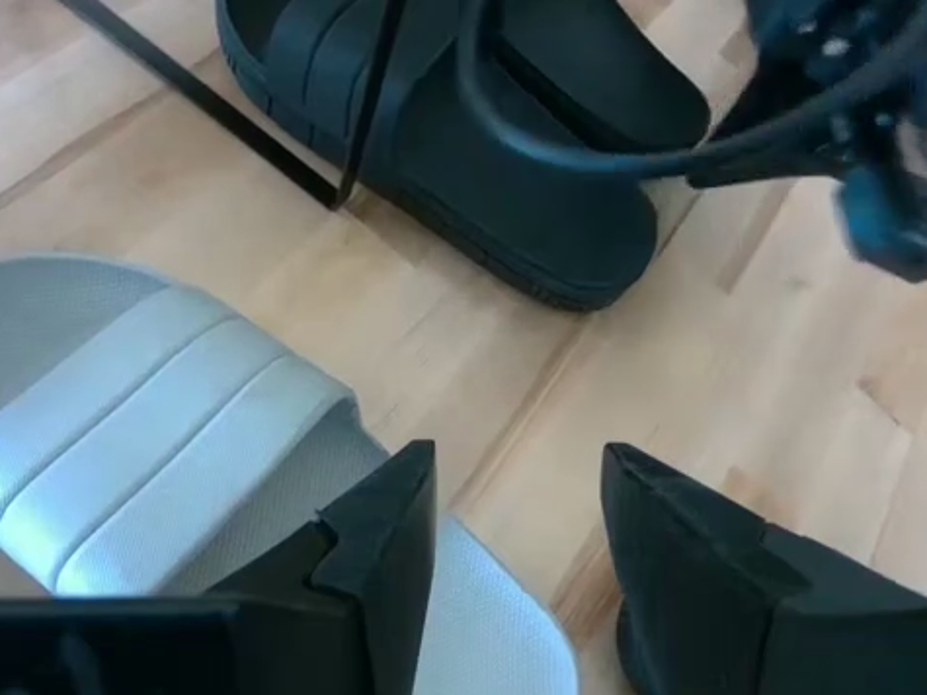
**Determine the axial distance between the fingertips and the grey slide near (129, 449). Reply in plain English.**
In the gripper's forward direction, the gap from the tips to the grey slide near (129, 449) measures 6.4 cm.

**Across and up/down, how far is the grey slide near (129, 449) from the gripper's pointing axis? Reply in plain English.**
The alignment correction needed for the grey slide near (129, 449) in gripper coordinates is 10.7 cm left and 3.1 cm down.

